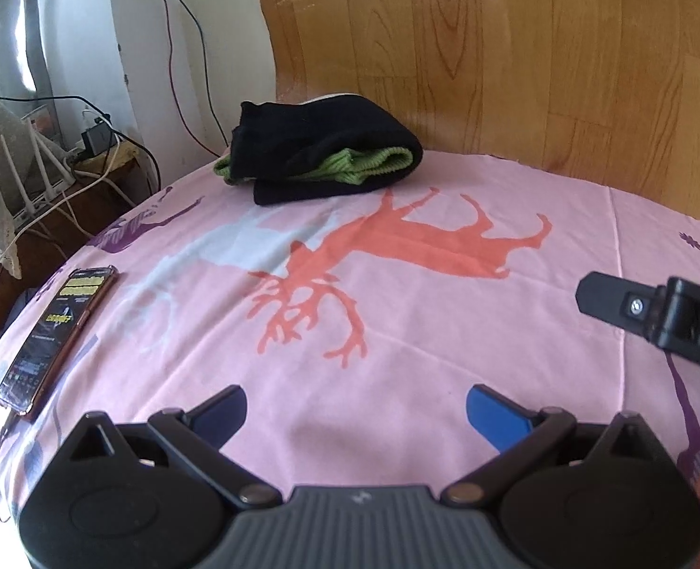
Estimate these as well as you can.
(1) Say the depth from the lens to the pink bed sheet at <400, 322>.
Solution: approximately 190mm
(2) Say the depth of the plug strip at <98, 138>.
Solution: approximately 447mm
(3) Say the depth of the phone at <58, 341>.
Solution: approximately 197mm
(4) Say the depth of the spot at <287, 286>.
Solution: approximately 221mm
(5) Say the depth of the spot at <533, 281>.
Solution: approximately 208mm
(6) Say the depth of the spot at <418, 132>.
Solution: approximately 433mm
